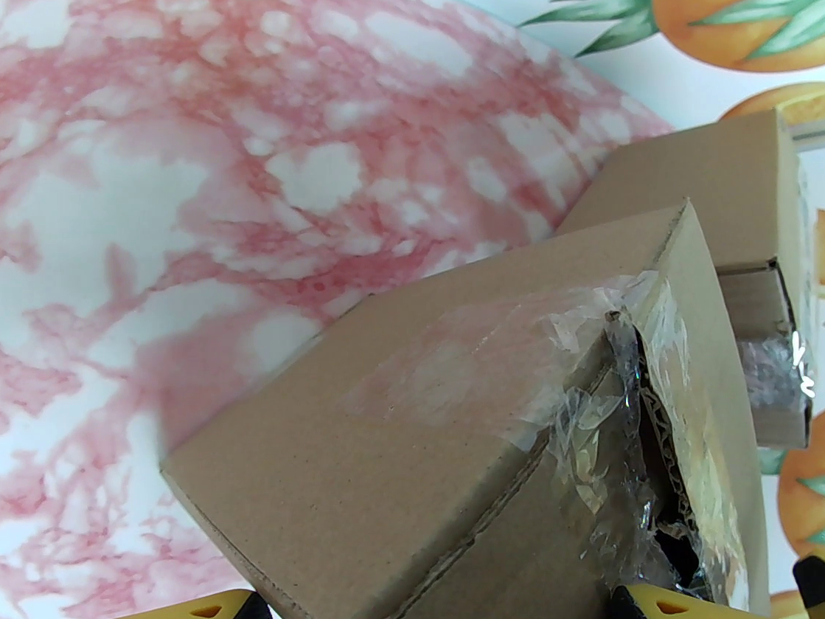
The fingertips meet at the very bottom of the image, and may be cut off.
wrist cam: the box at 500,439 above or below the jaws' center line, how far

It's 3.7 centimetres up.

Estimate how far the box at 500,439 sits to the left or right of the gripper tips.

Maybe 1.6 centimetres right.

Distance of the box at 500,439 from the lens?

The box at 500,439 sits about 8.0 centimetres away.

